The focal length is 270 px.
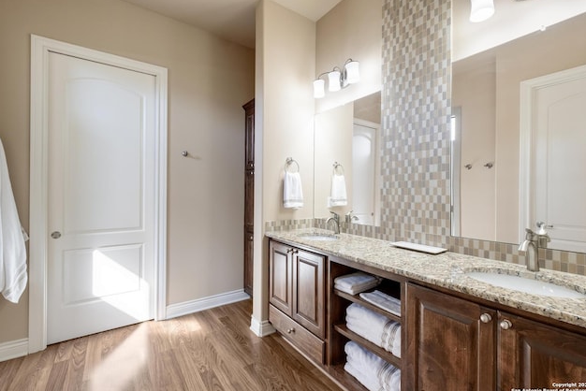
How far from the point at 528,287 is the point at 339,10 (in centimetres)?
246

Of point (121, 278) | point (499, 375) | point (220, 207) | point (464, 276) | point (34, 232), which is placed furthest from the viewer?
point (220, 207)

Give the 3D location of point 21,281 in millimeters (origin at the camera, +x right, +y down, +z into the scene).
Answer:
(-1883, 593, 1855)

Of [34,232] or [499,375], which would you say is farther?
[34,232]

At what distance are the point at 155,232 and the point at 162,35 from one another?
1.88 meters

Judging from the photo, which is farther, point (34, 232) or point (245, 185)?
point (245, 185)

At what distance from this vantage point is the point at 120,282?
239 centimetres

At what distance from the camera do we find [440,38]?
64.4 inches

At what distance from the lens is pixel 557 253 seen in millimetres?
1228

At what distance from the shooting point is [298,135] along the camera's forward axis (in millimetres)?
2505

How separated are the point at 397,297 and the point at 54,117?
2818mm

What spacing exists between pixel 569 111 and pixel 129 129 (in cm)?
297

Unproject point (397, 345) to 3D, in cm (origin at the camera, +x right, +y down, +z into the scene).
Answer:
(53, 76, 136)

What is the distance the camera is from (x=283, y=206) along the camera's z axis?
2.42 m

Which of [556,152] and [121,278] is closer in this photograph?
[556,152]

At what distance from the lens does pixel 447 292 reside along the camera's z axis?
42.7 inches

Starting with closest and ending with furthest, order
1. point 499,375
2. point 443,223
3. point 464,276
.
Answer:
point 499,375 < point 464,276 < point 443,223

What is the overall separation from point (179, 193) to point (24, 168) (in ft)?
3.61

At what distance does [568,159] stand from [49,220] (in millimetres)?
3277

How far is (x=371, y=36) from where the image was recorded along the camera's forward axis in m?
2.11

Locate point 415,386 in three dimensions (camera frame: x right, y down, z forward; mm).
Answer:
(546, 856, 1207)

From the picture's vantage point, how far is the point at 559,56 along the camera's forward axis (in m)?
1.24

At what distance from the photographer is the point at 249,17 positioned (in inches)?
101
